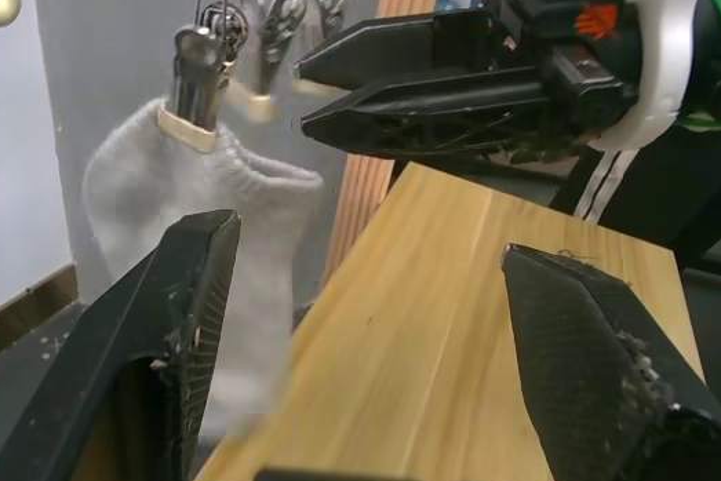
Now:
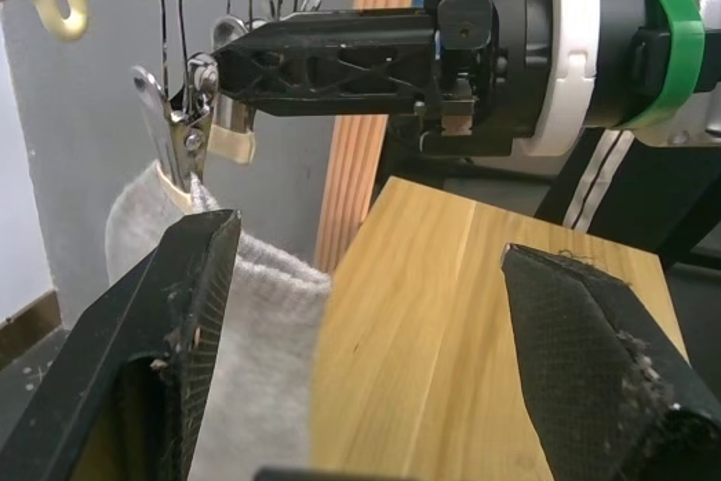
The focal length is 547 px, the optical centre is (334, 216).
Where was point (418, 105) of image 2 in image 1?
moved
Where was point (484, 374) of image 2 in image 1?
[494, 351]
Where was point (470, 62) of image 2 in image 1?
moved
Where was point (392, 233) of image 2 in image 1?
[408, 215]
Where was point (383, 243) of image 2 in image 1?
[400, 224]
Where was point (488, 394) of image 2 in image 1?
[497, 370]
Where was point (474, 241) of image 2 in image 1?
[490, 227]
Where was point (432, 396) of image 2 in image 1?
[442, 369]
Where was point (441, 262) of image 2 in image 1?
[456, 245]
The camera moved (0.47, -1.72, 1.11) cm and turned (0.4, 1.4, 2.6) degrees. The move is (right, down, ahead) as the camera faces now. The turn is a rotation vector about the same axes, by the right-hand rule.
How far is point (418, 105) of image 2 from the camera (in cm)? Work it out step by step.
In image 1: it moved, so can't triangulate
Estimated depth ≈ 15.3 cm
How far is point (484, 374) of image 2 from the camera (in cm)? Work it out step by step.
In image 1: (494, 351)
Lens distortion: small
Corrected for the turn = (494, 351) rotated by (-0.4, -1.4, -2.6) degrees = (486, 347)
Disparity in y = 347 - 374 = -27 px
Pixels from centre = 347 - 216 = 131 px
Depth = (focal length * move down - pixels from centre * move ahead) / disparity = (547 * (-1.72) - 131 * 1.11) / (-27) = (-940.84 - 145.41) / (-27) = -1086.25 / (-27) = 40.2 cm
